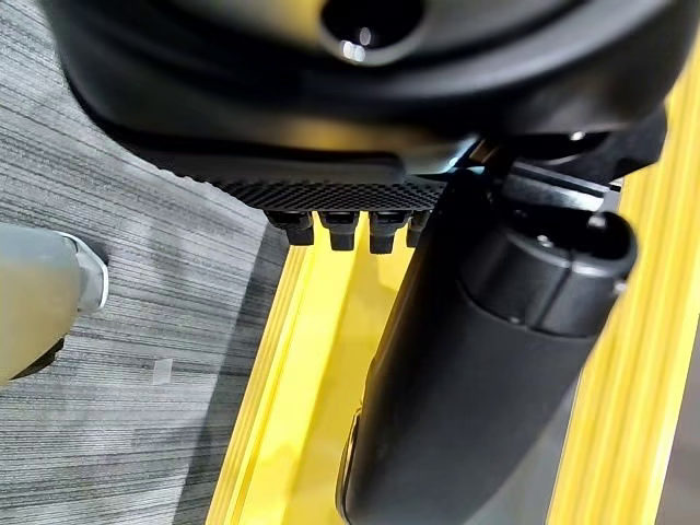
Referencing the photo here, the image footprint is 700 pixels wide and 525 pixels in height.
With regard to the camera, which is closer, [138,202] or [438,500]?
[438,500]

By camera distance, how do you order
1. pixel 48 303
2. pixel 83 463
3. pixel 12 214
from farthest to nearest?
pixel 83 463, pixel 12 214, pixel 48 303

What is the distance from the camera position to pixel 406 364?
6.4 cm

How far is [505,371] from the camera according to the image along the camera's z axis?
0.06 metres

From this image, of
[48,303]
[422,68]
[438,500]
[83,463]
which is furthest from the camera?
[83,463]

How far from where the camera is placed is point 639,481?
19.3 centimetres

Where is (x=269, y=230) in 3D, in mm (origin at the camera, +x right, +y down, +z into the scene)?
(-185, -95, 639)

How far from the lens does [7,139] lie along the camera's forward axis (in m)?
0.40

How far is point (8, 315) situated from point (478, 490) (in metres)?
0.23

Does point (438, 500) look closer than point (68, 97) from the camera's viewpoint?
Yes

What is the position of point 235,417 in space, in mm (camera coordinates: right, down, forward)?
(-245, 261, 630)

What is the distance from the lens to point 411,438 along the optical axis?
0.07 m

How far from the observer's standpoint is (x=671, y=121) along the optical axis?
226 mm

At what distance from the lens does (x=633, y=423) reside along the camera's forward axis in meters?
0.20

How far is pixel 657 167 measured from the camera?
22.7 centimetres

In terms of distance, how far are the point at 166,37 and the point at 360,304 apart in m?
0.52

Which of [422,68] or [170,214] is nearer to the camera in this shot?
[422,68]

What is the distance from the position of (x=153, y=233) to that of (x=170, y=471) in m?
0.40

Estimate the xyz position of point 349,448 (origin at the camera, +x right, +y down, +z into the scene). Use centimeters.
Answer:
(-0.4, 4.4, 8.6)

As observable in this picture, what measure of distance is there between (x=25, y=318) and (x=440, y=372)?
23.0cm

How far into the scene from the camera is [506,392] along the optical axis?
0.205 ft

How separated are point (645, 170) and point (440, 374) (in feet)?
0.88

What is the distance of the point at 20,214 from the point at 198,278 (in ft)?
0.76
